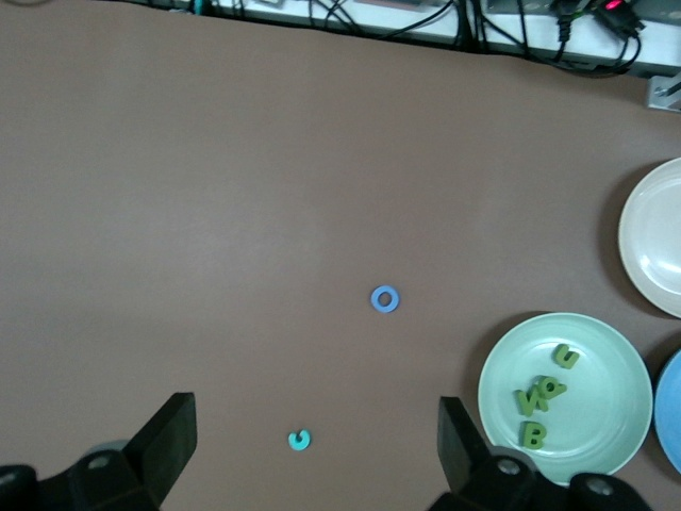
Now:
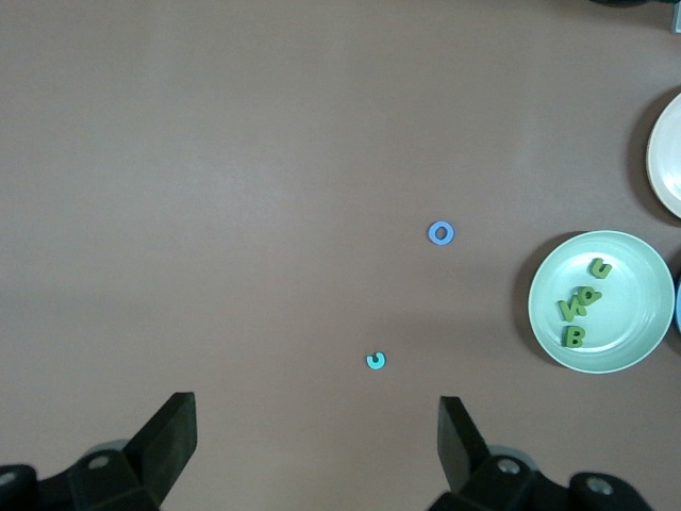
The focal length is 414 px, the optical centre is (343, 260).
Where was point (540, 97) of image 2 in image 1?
[502, 161]
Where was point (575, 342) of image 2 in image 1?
[534, 442]
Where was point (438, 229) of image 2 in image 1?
[382, 294]
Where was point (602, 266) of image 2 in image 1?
[568, 354]
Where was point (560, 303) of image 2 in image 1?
[517, 394]
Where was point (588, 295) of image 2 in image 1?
[551, 387]
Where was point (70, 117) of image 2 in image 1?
[7, 141]
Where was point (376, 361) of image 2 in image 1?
[299, 440]
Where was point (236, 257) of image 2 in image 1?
[158, 304]
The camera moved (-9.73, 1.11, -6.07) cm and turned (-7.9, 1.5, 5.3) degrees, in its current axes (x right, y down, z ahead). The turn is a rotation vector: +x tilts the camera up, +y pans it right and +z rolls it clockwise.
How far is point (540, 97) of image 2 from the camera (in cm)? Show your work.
In image 1: (502, 161)
Lens distortion: small
Corrected for the turn = (502, 161) rotated by (7.9, -1.5, -5.3) degrees = (484, 85)
Parallax in x = 484 - 540 = -56 px
Pixels from centre = 484 - 343 = 141 px
Depth = (focal length * move right - pixels from centre * move ahead) / parallax = (414 * (-9.73) - 141 * (-6.07)) / (-56) = (-4028.22 - (-855.87)) / (-56) = -3172.35 / (-56) = 56.6 cm
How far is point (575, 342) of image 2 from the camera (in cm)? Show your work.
In image 1: (534, 442)
Lens distortion: small
Corrected for the turn = (534, 442) rotated by (7.9, -1.5, -5.3) degrees = (525, 359)
Parallax in x = 525 - 575 = -50 px
Pixels from centre = 525 - 343 = 182 px
Depth = (focal length * move right - pixels from centre * move ahead) / parallax = (414 * (-9.73) - 182 * (-6.07)) / (-50) = (-4028.22 - (-1104.74)) / (-50) = -2923.48 / (-50) = 58.5 cm
